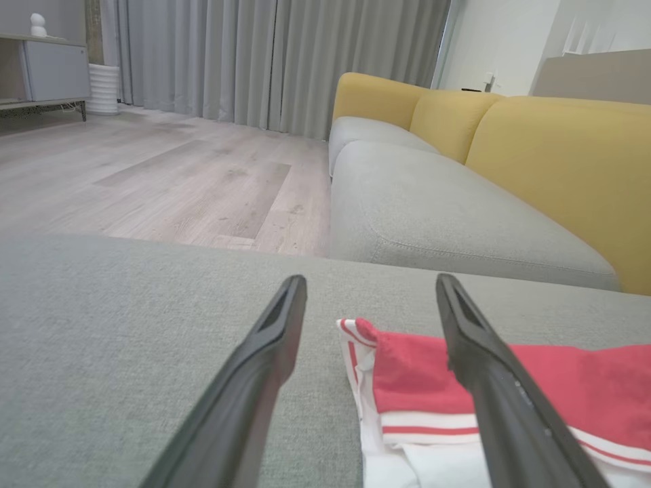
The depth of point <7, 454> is 155 mm.
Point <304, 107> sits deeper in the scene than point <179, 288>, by 3116 mm.
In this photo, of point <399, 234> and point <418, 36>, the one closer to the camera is point <399, 234>.
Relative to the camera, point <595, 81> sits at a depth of 1174 mm.
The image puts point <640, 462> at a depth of 143 mm.
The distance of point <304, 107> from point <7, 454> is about 3565 mm.
